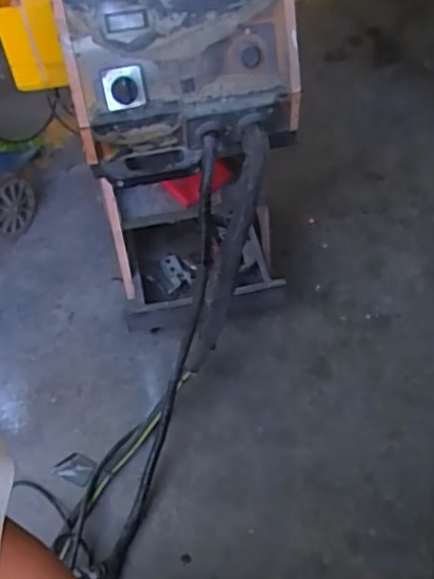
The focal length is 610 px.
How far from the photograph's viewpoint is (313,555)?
4.148 feet

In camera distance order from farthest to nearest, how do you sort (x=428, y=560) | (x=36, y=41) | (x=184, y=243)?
1. (x=184, y=243)
2. (x=428, y=560)
3. (x=36, y=41)

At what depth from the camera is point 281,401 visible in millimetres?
1435

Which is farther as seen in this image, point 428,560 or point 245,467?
point 245,467

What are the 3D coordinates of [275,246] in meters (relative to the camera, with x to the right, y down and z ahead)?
(0.161, -0.119, 1.685)

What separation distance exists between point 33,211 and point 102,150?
775 mm

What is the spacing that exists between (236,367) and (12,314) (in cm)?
60.3

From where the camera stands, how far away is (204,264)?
45.13 inches

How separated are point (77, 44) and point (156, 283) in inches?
26.88

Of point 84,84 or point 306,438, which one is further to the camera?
point 306,438

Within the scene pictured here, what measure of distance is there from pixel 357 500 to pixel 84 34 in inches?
41.34

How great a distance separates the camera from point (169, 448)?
4.491 ft

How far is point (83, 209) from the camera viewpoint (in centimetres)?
181.6

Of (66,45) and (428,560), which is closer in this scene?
(66,45)

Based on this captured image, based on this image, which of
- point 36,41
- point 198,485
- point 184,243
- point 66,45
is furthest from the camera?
point 184,243

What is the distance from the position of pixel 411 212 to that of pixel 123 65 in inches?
42.43

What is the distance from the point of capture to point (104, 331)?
1.560 metres

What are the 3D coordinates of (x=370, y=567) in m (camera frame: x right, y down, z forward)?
(0.316, 0.574, 1.239)

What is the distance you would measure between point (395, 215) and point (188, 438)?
0.874 m

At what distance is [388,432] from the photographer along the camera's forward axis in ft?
4.598

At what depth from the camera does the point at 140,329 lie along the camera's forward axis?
4.837 ft

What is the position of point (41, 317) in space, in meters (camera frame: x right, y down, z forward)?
(-0.455, 0.073, 1.589)

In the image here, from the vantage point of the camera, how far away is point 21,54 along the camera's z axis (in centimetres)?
104.9
